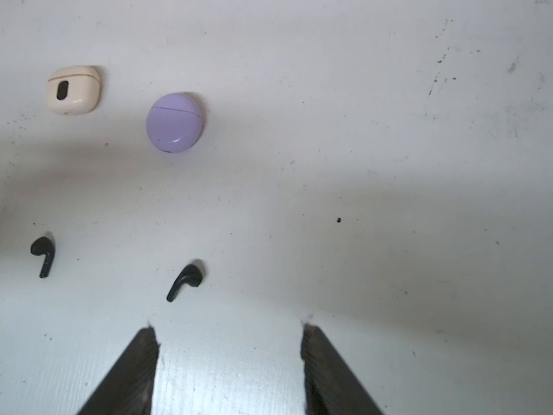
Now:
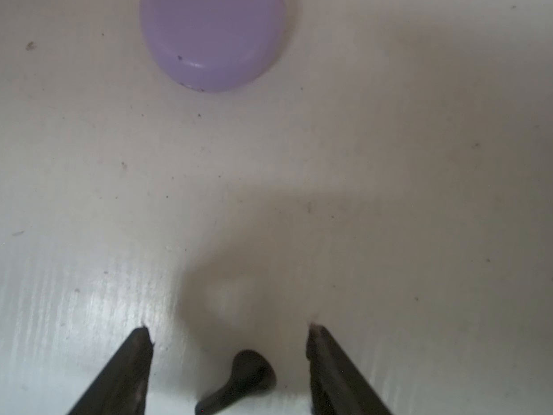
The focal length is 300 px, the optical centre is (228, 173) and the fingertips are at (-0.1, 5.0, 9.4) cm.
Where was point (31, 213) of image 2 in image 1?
[101, 213]
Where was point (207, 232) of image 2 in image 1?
[174, 214]
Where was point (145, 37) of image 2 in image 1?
[147, 135]
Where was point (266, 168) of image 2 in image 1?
[200, 183]
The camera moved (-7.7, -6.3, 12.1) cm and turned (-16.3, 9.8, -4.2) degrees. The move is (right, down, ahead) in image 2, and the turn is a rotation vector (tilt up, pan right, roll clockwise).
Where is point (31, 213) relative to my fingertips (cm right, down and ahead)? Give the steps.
Same point in image 1: (101, 213)
Lens distortion: small
Corrected for the turn = (101, 213) rotated by (16.3, -9.8, 4.2) degrees = (34, 114)
Shift in y = 114 - 213 = -99 px
Pixels from centre = 114 - 173 = -59 px
Depth = (focal length · move down - pixels from centre · move ahead) / shift = (300 · (-6.3) - (-59) · 12.1) / (-99) = (-1890 - (-713.9)) / (-99) = -1176.1 / (-99) = 11.9 cm
Right of the camera = (x - centre x) · depth / focal length = (31 - 228) · 11.9 / 300 = -7.8 cm
Down from the camera = (y - centre y) · depth / focal length = (213 - 173) · 11.9 / 300 = 1.6 cm
Offset = (right, down, depth) - fingertips = (-7.8, 1.6, 11.9) - (-0.1, 5.0, 9.4) = (-7.7, -3.4, 2.5) cm
Would closing now pinch that exact spot? no
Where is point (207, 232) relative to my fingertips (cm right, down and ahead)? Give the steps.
Same point in image 1: (174, 214)
Lens distortion: small
Corrected for the turn = (174, 214) rotated by (16.3, -9.8, 4.2) degrees = (118, 122)
Shift in y = 122 - 232 = -110 px
Pixels from centre = 122 - 173 = -51 px
Depth = (focal length · move down - pixels from centre · move ahead) / shift = (300 · (-6.3) - (-51) · 12.1) / (-110) = (-1890 - (-617.1)) / (-110) = -1272.9 / (-110) = 11.6 cm
Right of the camera ≈ -0.8 cm
Down from the camera ≈ 2.1 cm
Offset = (right, down, depth) - fingertips = (-0.8, 2.1, 11.6) - (-0.1, 5.0, 9.4) = (-0.7, -2.9, 2.2) cm
Would closing now pinch that exact spot? no
